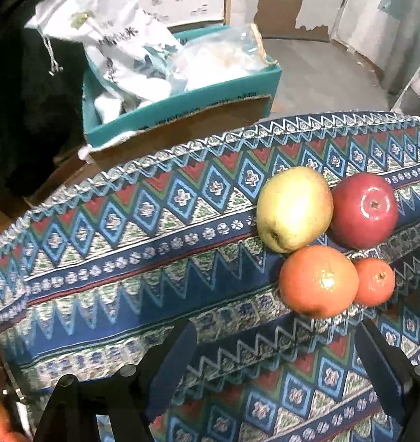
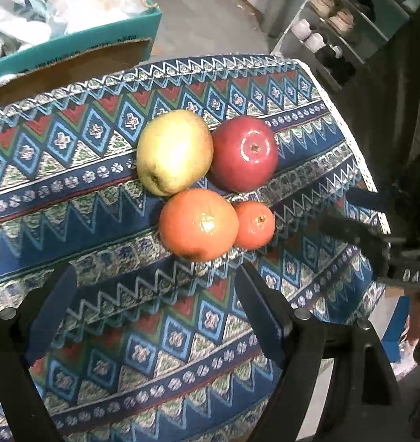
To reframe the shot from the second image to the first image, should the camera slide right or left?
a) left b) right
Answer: a
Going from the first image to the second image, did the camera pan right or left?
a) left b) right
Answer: b
